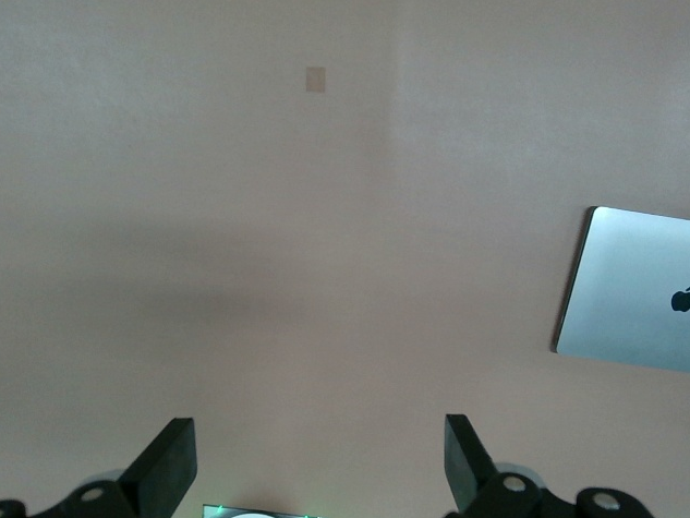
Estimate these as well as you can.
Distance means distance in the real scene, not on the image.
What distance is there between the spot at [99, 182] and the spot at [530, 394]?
roughly 66.5 centimetres
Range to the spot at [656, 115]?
roughly 53.0 centimetres
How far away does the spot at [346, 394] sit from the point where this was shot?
roughly 61.1 centimetres
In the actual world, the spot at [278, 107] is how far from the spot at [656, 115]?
roughly 48.0 centimetres
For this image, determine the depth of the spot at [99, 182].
roughly 55.4 centimetres
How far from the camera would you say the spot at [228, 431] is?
roughly 62.5 centimetres
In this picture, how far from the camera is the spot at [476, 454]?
roughly 11.8 centimetres
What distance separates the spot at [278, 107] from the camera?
roughly 53.3 centimetres
